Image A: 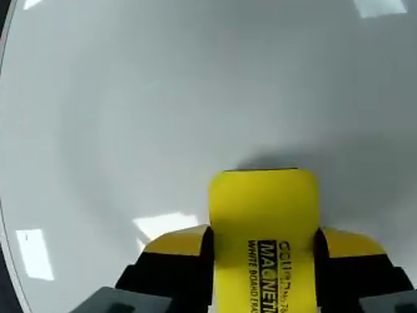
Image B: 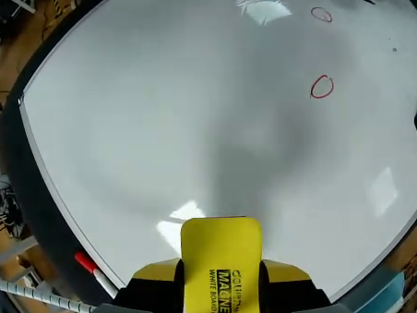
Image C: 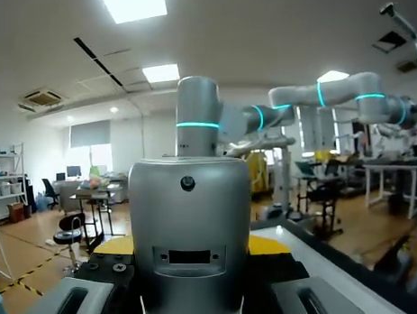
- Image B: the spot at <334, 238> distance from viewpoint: 18.4 cm
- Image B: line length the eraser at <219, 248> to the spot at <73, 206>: 22.0 cm
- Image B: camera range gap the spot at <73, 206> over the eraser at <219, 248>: 11.3 cm
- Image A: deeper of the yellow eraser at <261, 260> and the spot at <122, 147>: The spot at <122, 147>
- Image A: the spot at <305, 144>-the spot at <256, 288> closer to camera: The spot at <256, 288>
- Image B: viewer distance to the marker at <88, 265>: 20.7 cm
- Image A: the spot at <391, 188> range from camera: 13.6 cm
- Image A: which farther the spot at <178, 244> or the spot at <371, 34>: The spot at <371, 34>
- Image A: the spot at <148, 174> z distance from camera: 17.0 cm
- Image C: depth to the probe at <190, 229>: 6.5 cm
